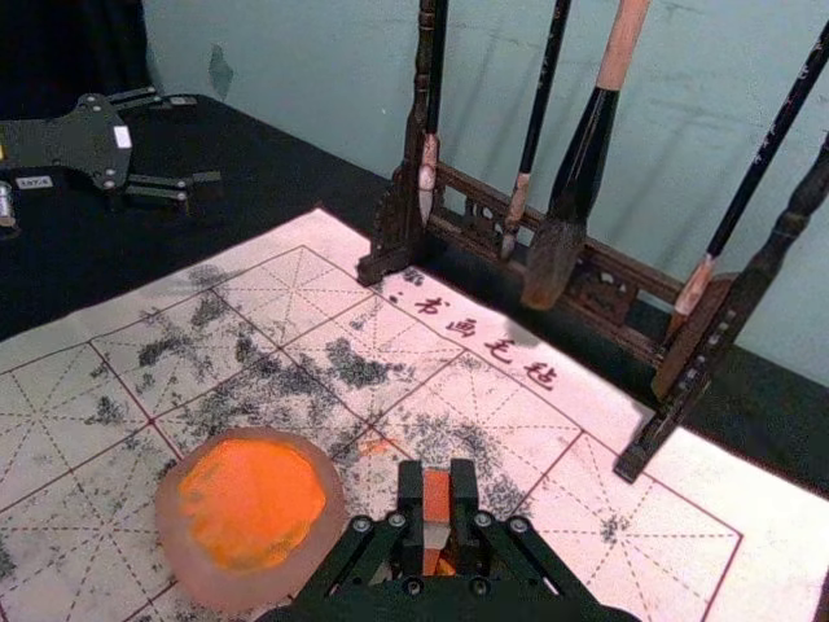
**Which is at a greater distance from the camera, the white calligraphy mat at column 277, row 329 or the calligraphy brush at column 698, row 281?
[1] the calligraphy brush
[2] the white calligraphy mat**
[2]

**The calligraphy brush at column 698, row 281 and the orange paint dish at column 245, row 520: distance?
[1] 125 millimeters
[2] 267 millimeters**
[2]

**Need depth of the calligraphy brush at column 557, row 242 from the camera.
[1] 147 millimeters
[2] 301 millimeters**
[2]

